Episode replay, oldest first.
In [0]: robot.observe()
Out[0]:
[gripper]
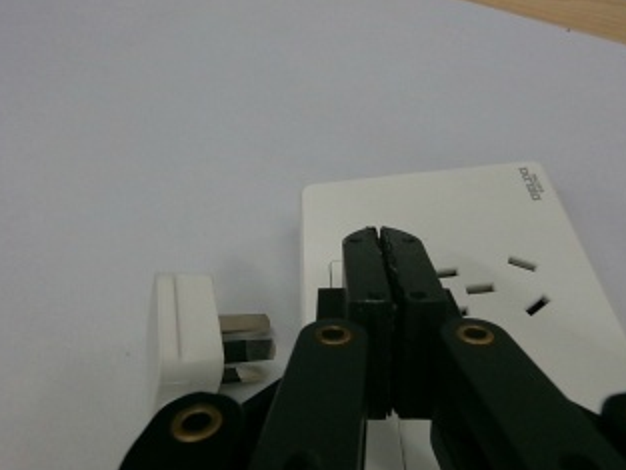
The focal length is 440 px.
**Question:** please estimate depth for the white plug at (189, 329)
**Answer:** 4.6 inches

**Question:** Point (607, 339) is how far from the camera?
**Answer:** 4.2 inches

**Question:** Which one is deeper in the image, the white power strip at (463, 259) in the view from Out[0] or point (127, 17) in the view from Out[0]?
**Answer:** point (127, 17) in the view from Out[0]

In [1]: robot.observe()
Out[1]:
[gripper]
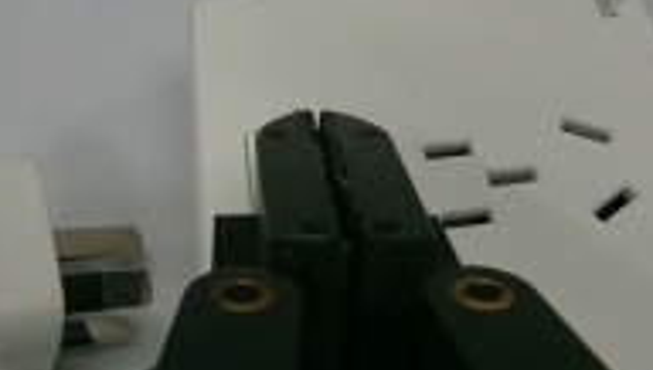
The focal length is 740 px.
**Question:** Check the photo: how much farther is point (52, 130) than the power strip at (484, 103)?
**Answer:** 1.1 inches

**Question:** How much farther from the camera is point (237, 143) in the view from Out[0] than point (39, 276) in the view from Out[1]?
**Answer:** 4.0 inches

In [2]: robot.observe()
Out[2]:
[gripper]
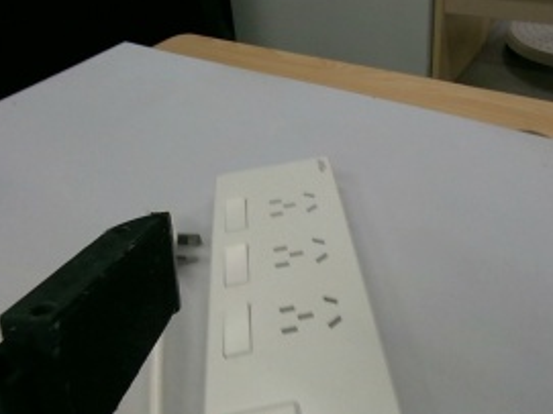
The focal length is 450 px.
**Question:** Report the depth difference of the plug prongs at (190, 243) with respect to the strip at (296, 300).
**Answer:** 2.4 inches

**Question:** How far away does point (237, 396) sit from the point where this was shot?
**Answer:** 8.1 inches

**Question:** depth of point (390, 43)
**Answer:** 58.5 inches

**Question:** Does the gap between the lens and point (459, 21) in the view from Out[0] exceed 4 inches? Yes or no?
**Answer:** yes

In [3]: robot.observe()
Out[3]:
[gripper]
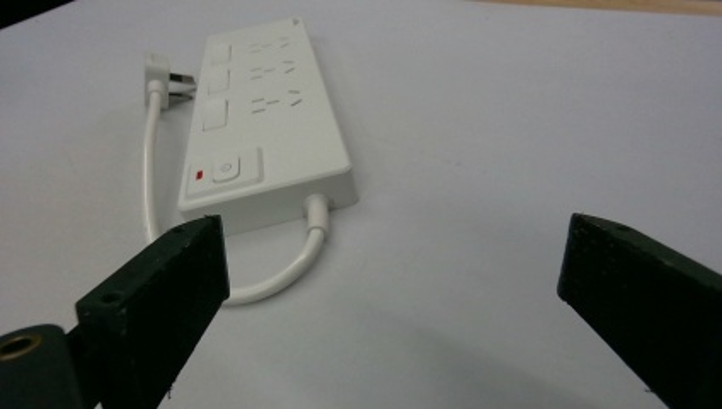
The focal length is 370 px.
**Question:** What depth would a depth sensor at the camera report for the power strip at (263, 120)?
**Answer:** 8.5 inches

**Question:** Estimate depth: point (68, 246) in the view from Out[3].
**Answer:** 7.8 inches

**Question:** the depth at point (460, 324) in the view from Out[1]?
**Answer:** 2.6 inches

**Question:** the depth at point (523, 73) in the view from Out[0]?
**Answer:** 8.4 inches

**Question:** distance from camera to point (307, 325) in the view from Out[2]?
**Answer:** 8.8 inches

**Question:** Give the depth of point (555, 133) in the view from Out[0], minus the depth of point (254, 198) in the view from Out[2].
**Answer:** -4.8 inches

